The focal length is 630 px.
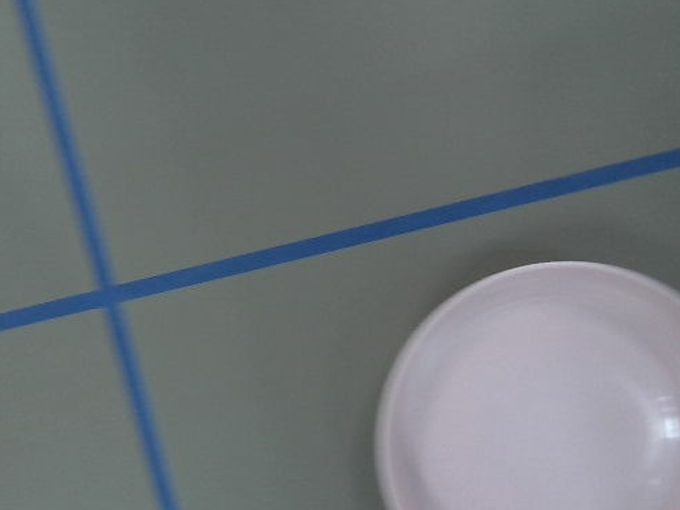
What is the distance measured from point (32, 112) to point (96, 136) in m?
0.039

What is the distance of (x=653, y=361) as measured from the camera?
0.352m

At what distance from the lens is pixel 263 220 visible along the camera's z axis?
36.1cm

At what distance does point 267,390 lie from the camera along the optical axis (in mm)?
361

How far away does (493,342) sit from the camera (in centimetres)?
35.4

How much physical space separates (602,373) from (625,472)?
0.057m

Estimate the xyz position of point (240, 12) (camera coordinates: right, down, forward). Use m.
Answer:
(-0.056, -0.137, 0.361)

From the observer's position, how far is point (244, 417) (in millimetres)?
361

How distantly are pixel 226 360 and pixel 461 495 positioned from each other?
0.502 ft

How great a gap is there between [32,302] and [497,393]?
0.886ft

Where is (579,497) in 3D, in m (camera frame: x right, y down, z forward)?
(0.134, 0.136, 0.356)

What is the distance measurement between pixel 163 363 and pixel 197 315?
0.034 m

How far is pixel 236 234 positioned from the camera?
14.21 inches

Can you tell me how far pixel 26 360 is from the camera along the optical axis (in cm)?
36.1

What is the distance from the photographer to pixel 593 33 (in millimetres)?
360

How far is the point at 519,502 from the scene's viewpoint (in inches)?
14.02

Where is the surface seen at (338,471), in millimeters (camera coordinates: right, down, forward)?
(-1, 124, 361)

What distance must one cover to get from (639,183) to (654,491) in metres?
0.171
